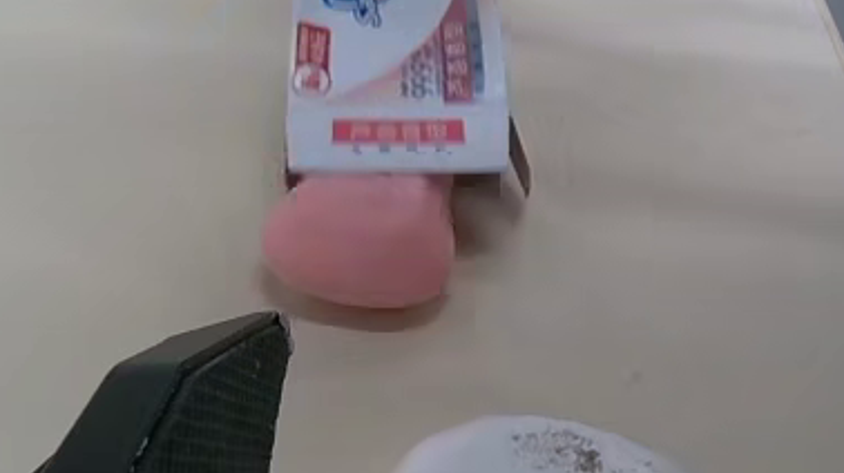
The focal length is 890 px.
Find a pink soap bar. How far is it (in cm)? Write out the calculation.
Position in the image: (349, 239)
Endpoints: (264, 240), (454, 240)
Apparent size = 454 - 264 = 190 px
Physical size ~ 4.9 cm
Depth = focal length * physical size / apparent size = 890 * 4.9 / 190 = 23.0 cm
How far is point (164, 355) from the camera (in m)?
0.080
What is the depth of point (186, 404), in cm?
7.2
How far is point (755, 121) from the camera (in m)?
0.321
